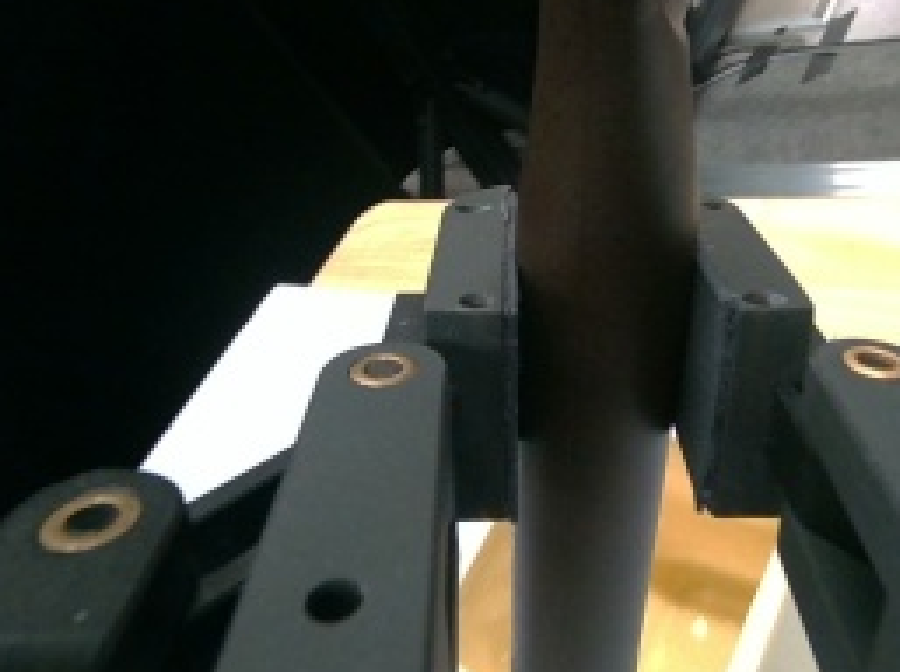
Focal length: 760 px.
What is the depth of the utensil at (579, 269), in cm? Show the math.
Physical size: about 2.0 cm
Edge pixels: (518, 268), (693, 271)
Apparent size = sqrt((693 - 518)^2 + (271 - 268)^2) = 175 px
Distance = focal length * physical size / apparent size = 760 * 2.0 / 175 = 8.7 cm
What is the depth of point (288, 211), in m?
1.334
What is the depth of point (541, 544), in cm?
10.0
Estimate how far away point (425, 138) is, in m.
1.533
